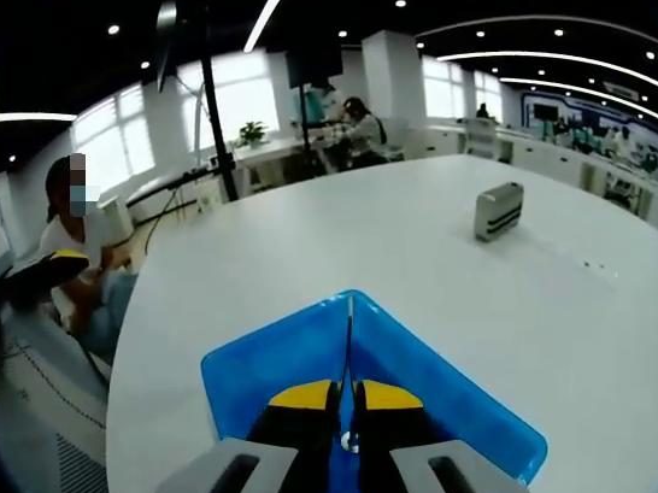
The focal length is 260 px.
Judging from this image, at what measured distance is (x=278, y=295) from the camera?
0.271 meters

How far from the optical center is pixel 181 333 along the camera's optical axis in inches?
9.07

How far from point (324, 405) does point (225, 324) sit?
19.6 centimetres

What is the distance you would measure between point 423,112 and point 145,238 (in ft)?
15.780

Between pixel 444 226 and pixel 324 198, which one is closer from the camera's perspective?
pixel 444 226

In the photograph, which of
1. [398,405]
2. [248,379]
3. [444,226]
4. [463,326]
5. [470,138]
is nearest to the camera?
[398,405]

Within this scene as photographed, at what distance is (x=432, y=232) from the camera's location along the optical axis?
13.94 inches

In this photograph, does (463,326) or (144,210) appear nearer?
(463,326)

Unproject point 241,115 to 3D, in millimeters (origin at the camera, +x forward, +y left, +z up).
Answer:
(3645, 1468, 2181)

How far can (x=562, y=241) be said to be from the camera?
0.278 metres

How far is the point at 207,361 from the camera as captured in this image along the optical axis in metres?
0.135

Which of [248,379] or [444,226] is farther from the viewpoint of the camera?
[444,226]

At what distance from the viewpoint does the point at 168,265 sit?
37.5cm

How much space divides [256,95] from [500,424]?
4.584 m

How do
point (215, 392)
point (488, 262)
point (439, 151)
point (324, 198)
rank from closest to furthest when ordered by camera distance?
point (215, 392)
point (488, 262)
point (324, 198)
point (439, 151)

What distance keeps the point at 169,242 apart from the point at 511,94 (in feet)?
26.392

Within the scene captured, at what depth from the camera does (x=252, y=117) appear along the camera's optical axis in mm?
3737

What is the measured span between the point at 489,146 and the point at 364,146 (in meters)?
1.384

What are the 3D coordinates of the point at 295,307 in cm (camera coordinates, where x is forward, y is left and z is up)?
(25.0, 3.4, -6.2)

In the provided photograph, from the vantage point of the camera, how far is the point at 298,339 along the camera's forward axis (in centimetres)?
16.9

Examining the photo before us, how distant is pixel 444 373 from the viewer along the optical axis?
11.2 centimetres

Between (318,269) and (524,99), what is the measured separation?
7.882 metres

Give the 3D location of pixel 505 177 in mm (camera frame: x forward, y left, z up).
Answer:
(603, -519, 213)
